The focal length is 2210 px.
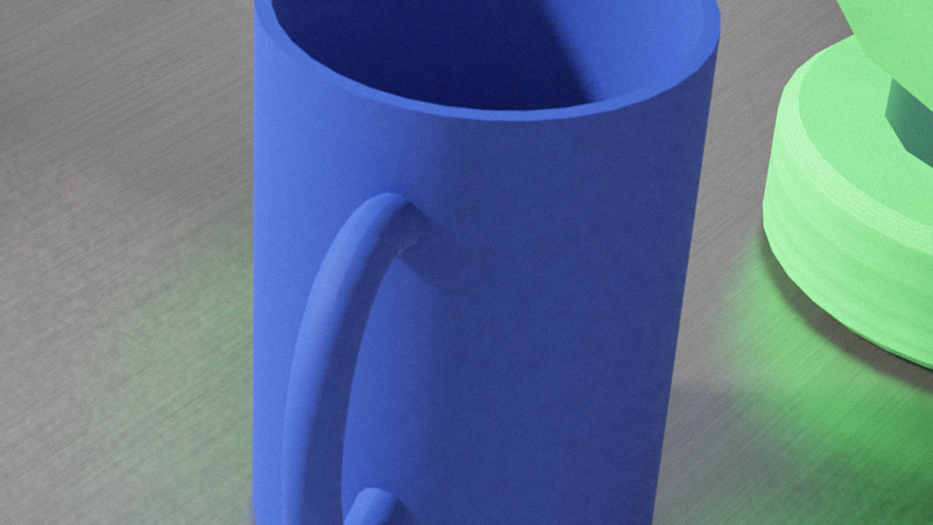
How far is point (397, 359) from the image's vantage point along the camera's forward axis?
37.9 cm

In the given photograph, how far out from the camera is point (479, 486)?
39.3cm

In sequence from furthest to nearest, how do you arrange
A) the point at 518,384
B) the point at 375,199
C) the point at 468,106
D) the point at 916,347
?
the point at 916,347 > the point at 468,106 > the point at 518,384 > the point at 375,199

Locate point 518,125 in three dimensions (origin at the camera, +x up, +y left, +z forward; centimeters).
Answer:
(2.2, -0.8, 35.1)

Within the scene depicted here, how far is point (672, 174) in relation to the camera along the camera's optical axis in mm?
375

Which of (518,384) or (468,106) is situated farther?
(468,106)

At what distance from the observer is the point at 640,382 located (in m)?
0.398

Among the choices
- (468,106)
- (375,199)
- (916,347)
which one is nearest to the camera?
(375,199)

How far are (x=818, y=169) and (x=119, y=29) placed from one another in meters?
0.205

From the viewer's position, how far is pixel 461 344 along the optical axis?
1.230 ft

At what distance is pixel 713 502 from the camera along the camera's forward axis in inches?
17.68

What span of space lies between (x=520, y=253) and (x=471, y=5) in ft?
0.255

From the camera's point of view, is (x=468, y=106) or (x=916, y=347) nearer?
(x=468, y=106)

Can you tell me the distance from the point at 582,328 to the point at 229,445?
0.106 meters

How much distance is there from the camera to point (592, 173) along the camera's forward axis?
0.360m

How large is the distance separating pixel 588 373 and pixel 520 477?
0.024 meters

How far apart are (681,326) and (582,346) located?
0.397ft

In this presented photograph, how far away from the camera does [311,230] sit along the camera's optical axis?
0.376 metres

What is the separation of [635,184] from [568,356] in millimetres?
34

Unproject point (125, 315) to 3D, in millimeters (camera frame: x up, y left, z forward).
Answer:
(-12, 76, 490)

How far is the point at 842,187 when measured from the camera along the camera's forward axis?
48.8 cm

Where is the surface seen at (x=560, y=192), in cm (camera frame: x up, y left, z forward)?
(1.1, -1.5, 36.0)
